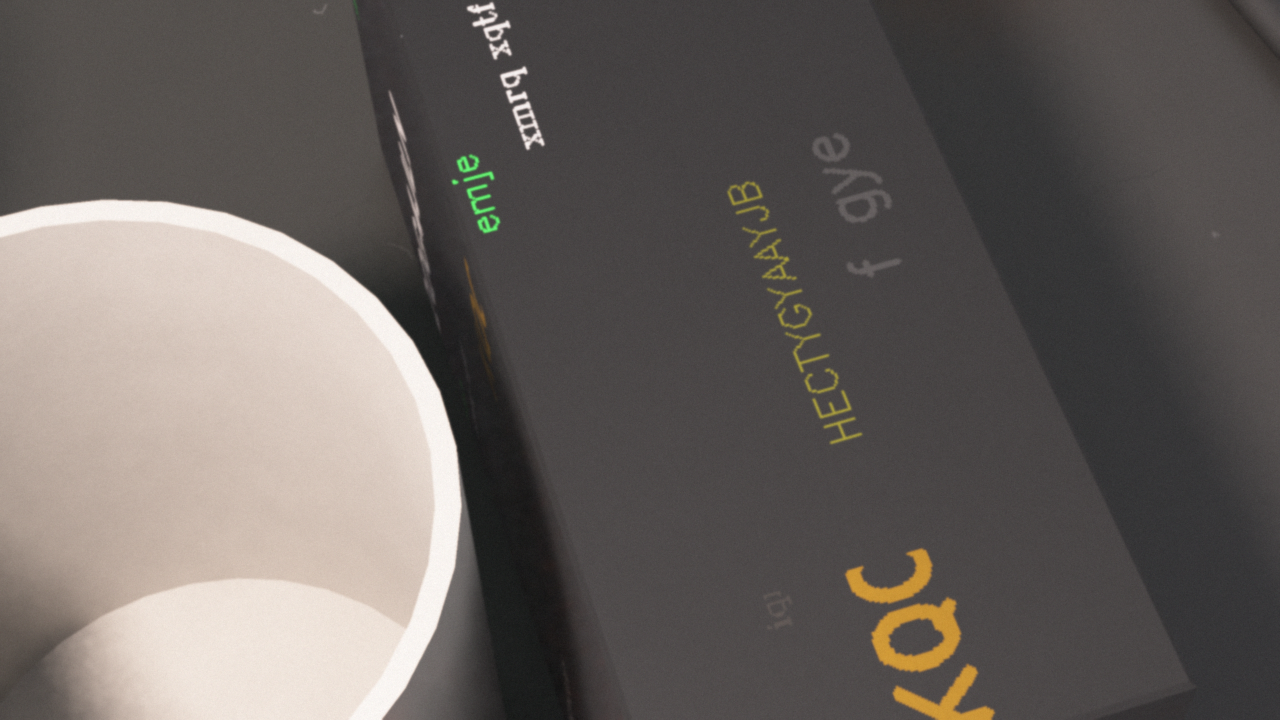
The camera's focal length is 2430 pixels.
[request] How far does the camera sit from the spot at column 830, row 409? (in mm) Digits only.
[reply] 301
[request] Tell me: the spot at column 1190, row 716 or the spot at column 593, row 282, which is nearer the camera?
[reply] spot at column 593, row 282
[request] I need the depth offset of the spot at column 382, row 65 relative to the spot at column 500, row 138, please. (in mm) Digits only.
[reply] 52
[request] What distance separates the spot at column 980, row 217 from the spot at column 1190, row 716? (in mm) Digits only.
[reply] 99
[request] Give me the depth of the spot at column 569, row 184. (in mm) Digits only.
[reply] 320
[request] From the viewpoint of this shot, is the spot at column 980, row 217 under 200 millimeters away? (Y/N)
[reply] N
